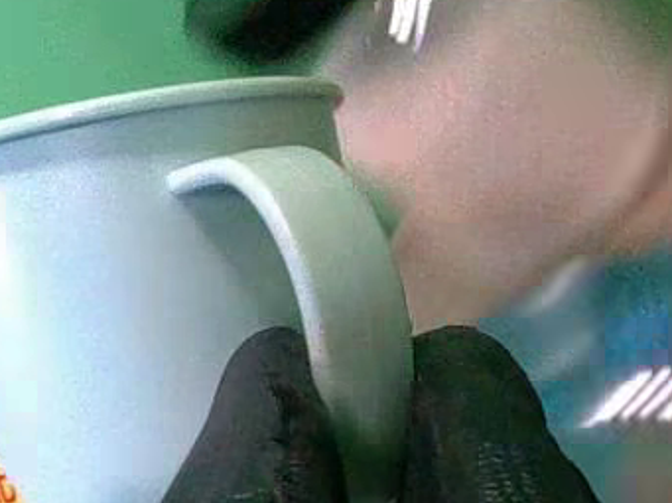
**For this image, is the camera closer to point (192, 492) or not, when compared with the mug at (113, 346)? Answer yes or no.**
Yes

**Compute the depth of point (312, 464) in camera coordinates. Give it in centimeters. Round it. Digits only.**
7

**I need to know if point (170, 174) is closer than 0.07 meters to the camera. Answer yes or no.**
No

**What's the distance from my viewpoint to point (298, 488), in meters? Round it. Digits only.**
0.07

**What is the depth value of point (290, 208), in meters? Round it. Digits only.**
0.08

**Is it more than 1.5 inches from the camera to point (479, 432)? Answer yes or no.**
Yes

